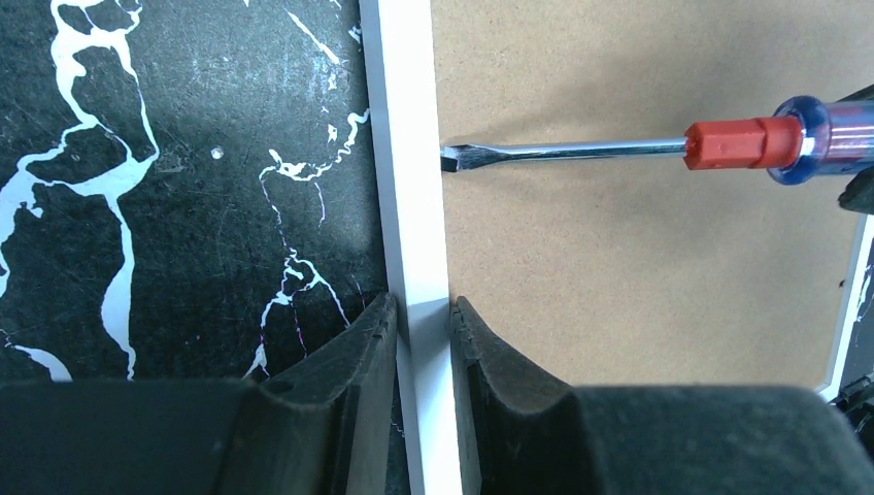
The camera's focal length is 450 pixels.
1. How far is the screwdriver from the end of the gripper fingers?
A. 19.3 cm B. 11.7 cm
B
